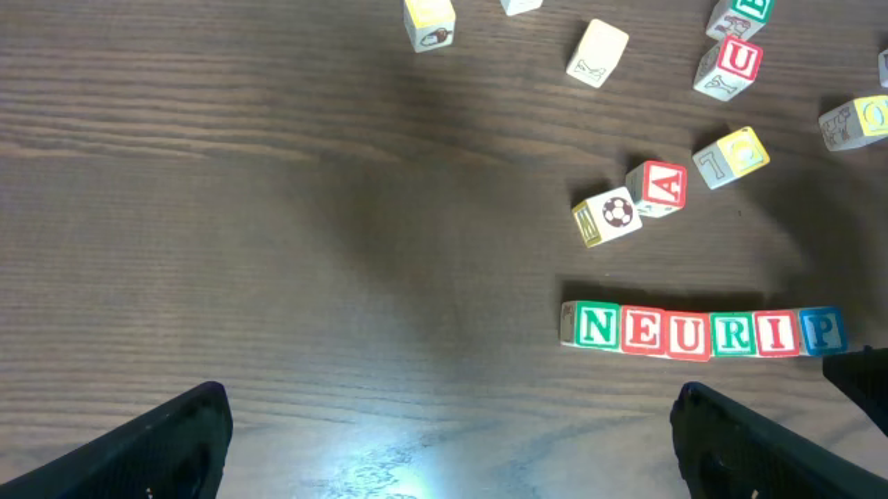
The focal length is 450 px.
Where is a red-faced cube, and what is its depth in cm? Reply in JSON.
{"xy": [688, 337], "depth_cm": 28.7}
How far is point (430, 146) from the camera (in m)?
0.329
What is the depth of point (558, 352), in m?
0.311
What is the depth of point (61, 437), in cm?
28.0
